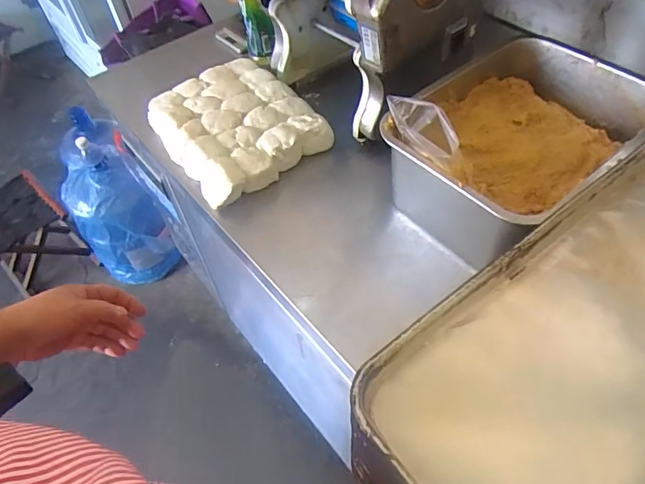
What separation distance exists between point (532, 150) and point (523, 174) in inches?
1.98

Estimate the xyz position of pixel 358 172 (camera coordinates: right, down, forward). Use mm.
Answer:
(61, -120, 813)

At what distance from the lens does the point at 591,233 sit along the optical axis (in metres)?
0.461

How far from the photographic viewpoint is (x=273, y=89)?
2.790 ft

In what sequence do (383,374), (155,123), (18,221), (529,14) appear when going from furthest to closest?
(18,221) → (529,14) → (155,123) → (383,374)

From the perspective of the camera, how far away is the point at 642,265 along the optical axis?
0.435 meters

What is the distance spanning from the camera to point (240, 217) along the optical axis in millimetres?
766

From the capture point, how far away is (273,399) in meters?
1.374

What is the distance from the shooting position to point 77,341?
1.728 ft

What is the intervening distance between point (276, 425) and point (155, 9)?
48.06 inches

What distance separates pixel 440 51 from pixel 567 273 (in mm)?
463

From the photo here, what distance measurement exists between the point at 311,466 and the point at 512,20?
4.011ft

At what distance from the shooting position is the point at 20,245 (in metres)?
1.468

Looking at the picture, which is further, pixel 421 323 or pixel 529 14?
pixel 529 14

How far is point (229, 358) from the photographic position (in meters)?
1.455

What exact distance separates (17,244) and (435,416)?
4.938ft

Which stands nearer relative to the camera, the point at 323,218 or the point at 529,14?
the point at 323,218

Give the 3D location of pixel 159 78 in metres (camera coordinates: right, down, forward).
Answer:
(-0.401, -0.402, 1.164)

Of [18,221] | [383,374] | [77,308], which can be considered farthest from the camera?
[18,221]

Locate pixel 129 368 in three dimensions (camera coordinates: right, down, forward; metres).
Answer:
(-0.627, 0.411, 1.537)

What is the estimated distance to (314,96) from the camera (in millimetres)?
944

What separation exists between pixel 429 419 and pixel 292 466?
1.076 meters

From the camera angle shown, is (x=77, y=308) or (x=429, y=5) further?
(x=429, y=5)
